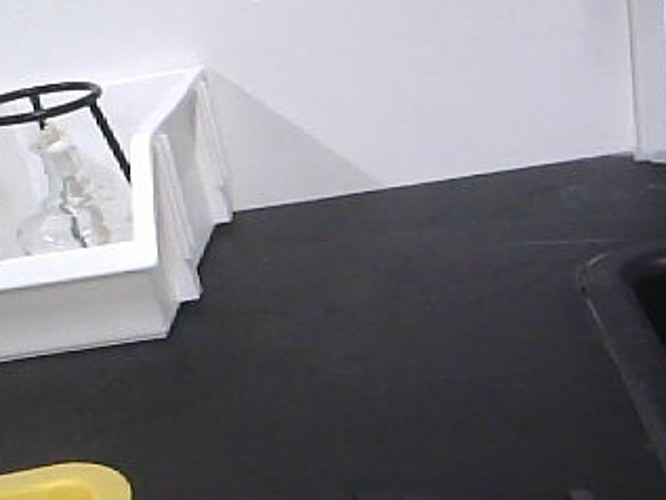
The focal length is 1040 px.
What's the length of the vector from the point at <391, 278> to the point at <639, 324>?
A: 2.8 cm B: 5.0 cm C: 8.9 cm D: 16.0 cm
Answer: D: 16.0 cm
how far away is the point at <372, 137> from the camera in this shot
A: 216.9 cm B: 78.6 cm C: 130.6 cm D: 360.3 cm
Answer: B: 78.6 cm
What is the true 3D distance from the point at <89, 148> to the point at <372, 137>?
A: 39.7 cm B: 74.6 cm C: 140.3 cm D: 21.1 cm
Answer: D: 21.1 cm
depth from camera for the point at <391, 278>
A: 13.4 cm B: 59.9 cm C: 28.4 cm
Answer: B: 59.9 cm
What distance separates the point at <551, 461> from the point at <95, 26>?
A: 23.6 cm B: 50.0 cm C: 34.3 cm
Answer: B: 50.0 cm
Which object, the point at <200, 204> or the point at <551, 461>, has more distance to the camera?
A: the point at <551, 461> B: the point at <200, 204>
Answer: B: the point at <200, 204>
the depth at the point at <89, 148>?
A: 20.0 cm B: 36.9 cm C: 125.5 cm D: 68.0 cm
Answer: D: 68.0 cm
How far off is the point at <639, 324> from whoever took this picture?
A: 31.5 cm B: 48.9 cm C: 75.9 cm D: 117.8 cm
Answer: B: 48.9 cm
